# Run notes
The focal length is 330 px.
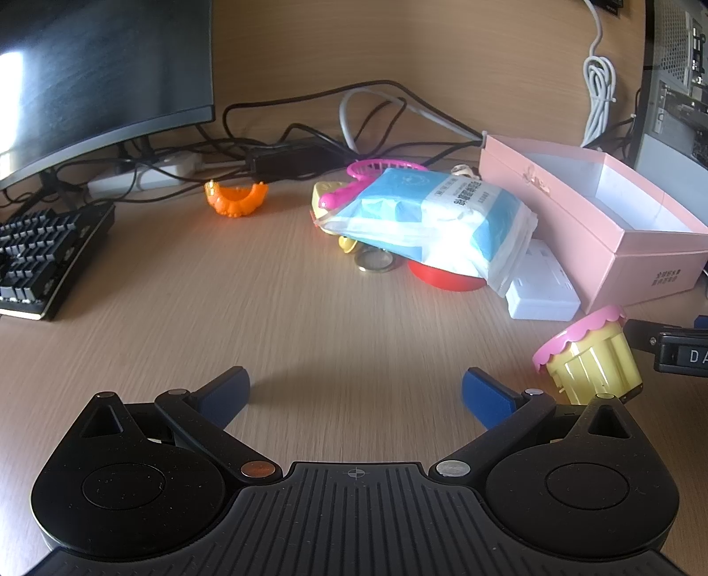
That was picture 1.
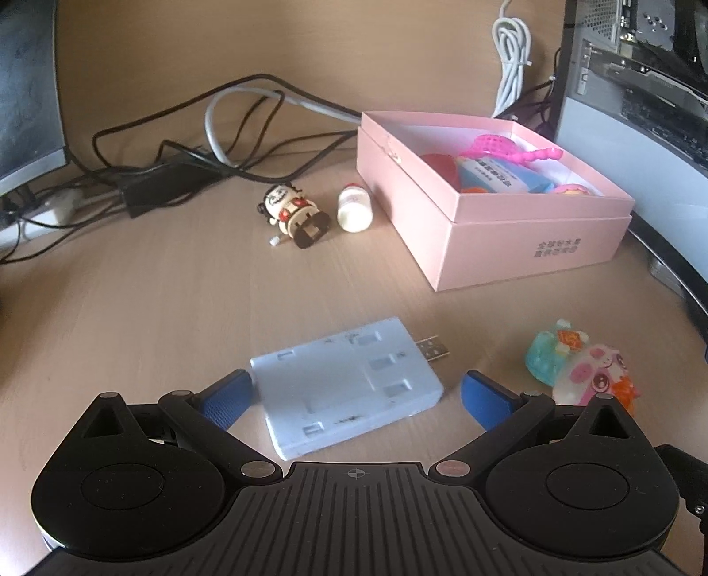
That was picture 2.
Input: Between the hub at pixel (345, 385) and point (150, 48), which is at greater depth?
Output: point (150, 48)
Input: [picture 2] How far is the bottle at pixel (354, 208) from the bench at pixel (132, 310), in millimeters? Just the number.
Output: 177
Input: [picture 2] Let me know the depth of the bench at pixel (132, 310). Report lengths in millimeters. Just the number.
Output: 189
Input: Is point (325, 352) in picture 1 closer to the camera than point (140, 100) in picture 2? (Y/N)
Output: Y
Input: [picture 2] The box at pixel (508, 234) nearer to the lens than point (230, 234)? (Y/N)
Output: Y
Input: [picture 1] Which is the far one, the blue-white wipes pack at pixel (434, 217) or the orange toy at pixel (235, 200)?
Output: orange toy
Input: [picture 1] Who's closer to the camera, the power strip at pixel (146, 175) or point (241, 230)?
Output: point (241, 230)
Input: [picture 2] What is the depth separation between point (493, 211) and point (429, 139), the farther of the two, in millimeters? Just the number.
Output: 152
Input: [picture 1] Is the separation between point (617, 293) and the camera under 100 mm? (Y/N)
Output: N
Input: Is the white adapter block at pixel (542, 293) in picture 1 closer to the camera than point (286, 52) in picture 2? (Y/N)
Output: Y
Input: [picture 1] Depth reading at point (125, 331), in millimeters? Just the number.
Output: 191
